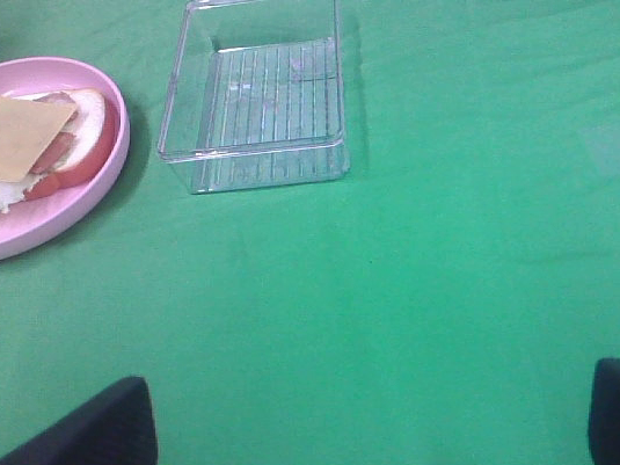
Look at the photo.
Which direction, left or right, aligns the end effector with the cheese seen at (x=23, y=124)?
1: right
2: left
2
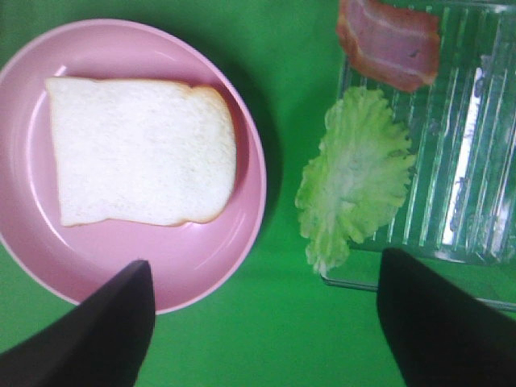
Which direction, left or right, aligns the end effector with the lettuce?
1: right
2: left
1
